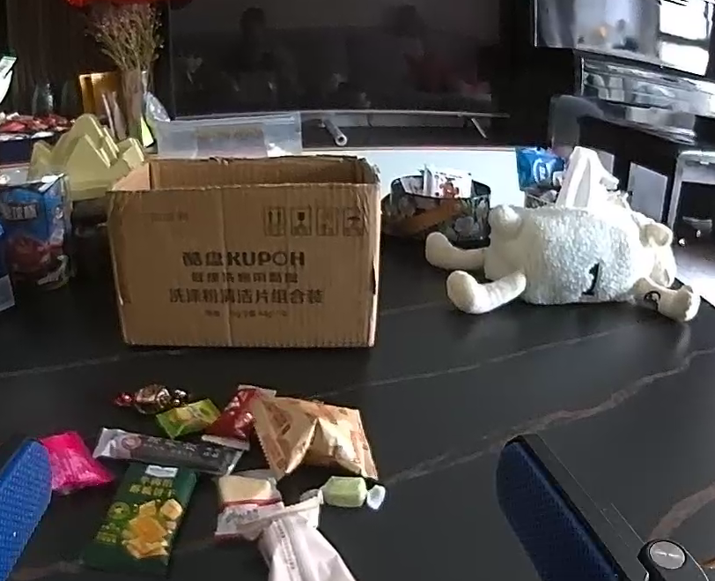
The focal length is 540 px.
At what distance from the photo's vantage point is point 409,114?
1.926 metres

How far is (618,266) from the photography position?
585mm

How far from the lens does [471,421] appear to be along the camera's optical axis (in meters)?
0.412

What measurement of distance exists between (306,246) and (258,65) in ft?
5.052

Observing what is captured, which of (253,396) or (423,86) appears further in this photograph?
(423,86)

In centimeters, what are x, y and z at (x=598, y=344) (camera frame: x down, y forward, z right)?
(5.6, 52.5, 25.3)

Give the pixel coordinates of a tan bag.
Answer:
(318, 435)

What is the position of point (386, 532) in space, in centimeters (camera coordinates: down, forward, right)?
(14.7, 31.0, 2.2)

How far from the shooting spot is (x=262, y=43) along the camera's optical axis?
1.734m

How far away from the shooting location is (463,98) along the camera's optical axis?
6.347 ft

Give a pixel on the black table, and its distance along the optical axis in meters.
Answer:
(573, 399), 0.440 meters

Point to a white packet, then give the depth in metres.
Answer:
(301, 562), 0.265 metres

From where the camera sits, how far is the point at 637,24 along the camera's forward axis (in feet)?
5.781

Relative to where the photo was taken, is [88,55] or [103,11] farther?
[88,55]

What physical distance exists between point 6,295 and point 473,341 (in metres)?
0.507

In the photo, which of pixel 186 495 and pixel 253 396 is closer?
pixel 186 495

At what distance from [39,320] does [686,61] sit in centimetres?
243.9

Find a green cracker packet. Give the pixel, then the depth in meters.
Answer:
(142, 518), 0.288 meters

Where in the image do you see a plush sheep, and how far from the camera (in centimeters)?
(566, 253), 57.3 centimeters

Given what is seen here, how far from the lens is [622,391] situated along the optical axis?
448 mm

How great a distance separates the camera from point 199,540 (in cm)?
29.2

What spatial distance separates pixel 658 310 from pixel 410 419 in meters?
0.375

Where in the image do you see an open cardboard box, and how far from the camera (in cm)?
[244, 263], 45.5 cm
